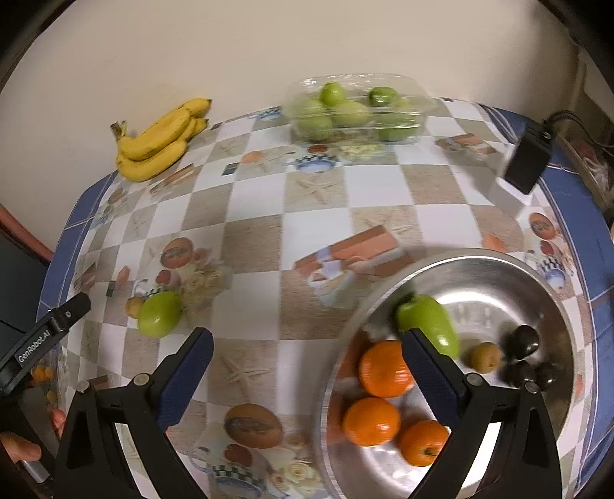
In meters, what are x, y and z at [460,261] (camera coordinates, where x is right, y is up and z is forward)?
(0.117, 0.002, 0.150)

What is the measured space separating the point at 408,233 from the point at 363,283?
0.212ft

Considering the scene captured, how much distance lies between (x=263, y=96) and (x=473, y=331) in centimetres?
45.2

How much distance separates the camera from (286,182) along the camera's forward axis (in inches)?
10.01

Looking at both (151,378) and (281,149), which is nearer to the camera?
(151,378)

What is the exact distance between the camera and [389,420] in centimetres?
11.8

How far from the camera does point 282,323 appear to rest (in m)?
0.190

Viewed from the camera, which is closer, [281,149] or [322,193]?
[322,193]

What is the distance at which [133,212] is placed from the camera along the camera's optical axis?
1.007 feet

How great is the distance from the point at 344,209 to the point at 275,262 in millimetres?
85

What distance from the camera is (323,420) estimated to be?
0.124 m

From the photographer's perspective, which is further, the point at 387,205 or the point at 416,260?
the point at 387,205

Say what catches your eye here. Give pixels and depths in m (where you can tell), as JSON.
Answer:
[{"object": "small brown fruit", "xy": [486, 357], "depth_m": 0.124}, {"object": "green apple", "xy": [430, 326], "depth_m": 0.136}, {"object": "metal bowl", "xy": [495, 265], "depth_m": 0.144}, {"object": "black adapter", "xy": [528, 157]}]

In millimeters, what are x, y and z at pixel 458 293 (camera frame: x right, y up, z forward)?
(125, -24, 163)

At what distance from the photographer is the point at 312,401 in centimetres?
15.8

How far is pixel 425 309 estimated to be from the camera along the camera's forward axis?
0.142 metres

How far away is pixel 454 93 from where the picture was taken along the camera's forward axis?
282mm

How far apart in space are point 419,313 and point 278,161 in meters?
0.236
